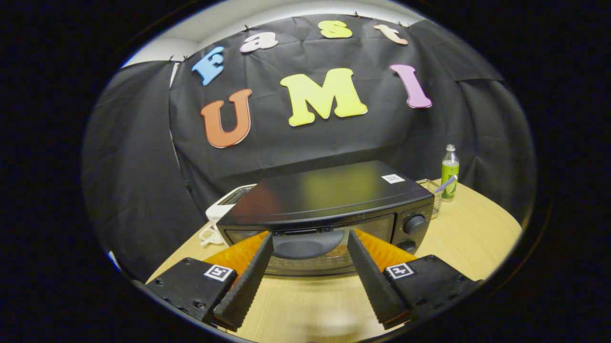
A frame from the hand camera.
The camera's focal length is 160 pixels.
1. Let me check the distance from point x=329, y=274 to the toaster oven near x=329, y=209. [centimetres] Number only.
16.3
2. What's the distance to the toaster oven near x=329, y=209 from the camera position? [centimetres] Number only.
18.2
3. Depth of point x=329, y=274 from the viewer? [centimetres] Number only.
22.8
